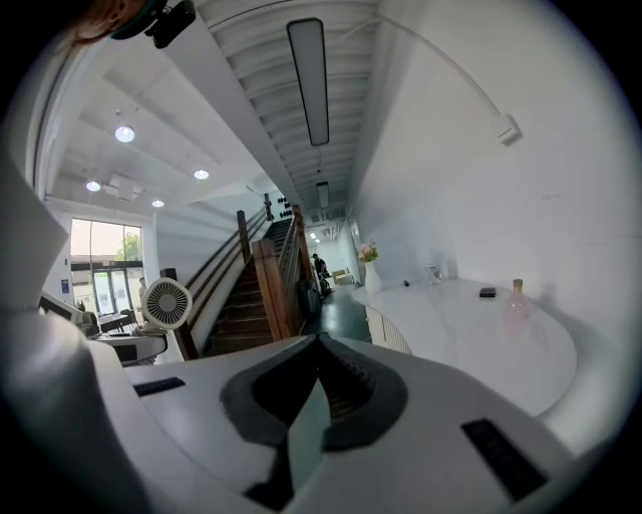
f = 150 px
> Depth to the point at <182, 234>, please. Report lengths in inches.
Depth: 66in.
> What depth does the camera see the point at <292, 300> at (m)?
It's 1.89m away.
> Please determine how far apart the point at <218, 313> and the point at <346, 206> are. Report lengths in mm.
About 3714mm, straight-line.
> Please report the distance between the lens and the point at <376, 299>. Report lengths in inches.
31in from the camera.
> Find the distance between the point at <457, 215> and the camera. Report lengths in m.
Close to 0.62m.
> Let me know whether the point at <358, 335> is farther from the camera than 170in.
no
